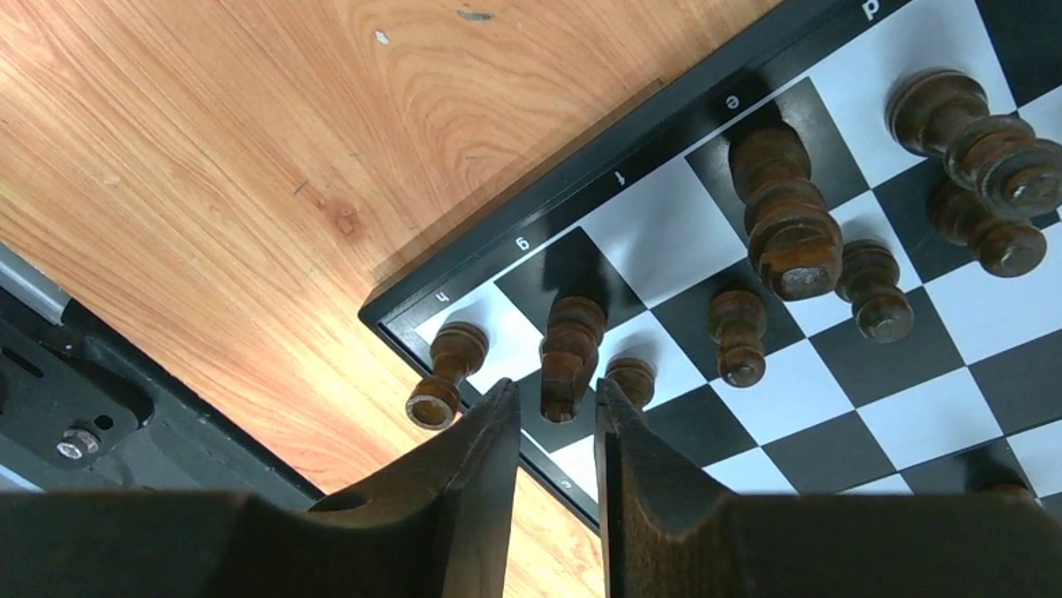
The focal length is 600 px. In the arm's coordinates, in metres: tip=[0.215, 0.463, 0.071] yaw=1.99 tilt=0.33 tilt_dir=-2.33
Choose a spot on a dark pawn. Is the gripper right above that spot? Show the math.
Dark pawn: at (1006, 242)
Spot straight below the gripper: (556, 393)
Error right in the image ~ 0.091 m
Error up in the image ~ 0.046 m
Image right, in the arm's axes = (cos(yaw), sin(yaw)) = (cos(1.99), sin(1.99)) = (-0.407, 0.913)
Image up, in the arm's axes = (-sin(yaw), cos(yaw)) = (-0.913, -0.407)
Move = error right * image right + error up * image up = 0.091 * (-0.407, 0.913) + 0.046 * (-0.913, -0.407) = (-0.079, 0.064) m
New position = tip + move = (0.215, 0.463) + (-0.079, 0.064) = (0.136, 0.527) m
Length of the move = sqrt((-0.079)**2 + 0.064**2) = 0.102 m
Lined up (within 0.02 m)? 0.102 >= 0.02, so no
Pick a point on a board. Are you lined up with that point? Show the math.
Board: at (1022, 384)
Spot straight below the gripper: (556, 393)
Error right in the image ~ 0.127 m
Error up in the image ~ -0.008 m
Image right, in the arm's axes = (cos(yaw), sin(yaw)) = (cos(1.99), sin(1.99)) = (-0.407, 0.913)
Image up, in the arm's axes = (-sin(yaw), cos(yaw)) = (-0.913, -0.407)
Move = error right * image right + error up * image up = 0.127 * (-0.407, 0.913) + (-0.008) * (-0.913, -0.407) = (-0.044, 0.119) m
New position = tip + move = (0.215, 0.463) + (-0.044, 0.119) = (0.171, 0.582) m
Length of the move = sqrt((-0.044)**2 + 0.119**2) = 0.127 m
Lined up (within 0.02 m)? 0.127 >= 0.02, so no
